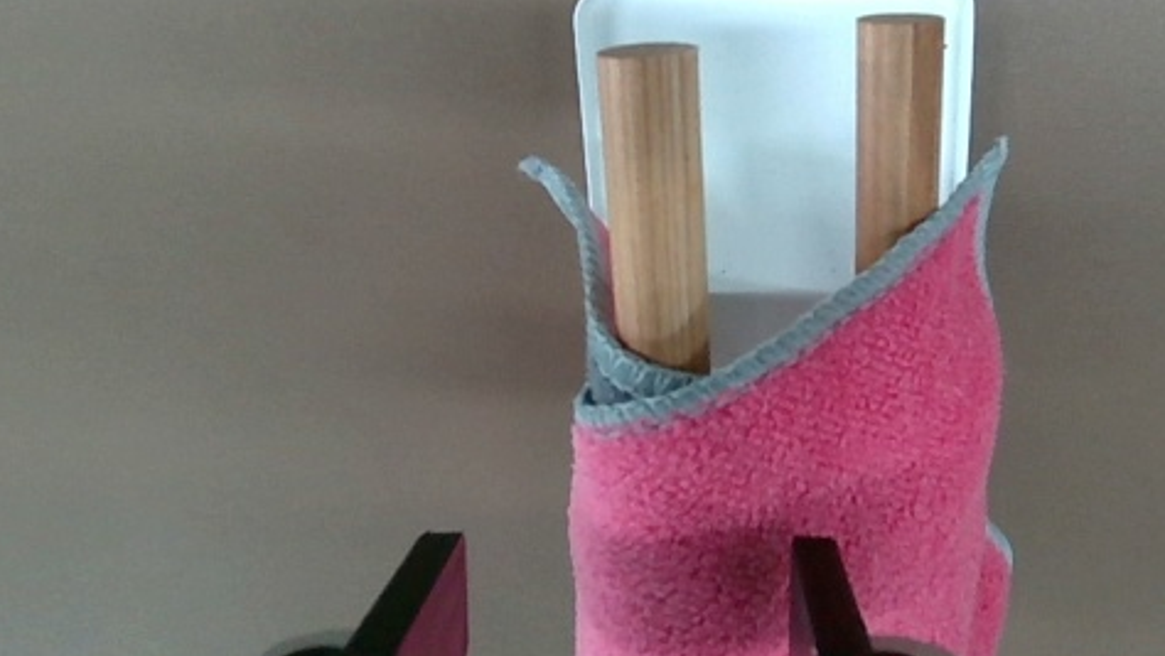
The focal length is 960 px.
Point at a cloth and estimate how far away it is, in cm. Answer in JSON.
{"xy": [851, 431], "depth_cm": 15.7}
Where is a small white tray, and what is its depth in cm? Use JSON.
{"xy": [772, 38], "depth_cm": 25.7}
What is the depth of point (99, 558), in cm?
34.0
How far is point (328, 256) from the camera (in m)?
0.29
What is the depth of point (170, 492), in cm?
32.8
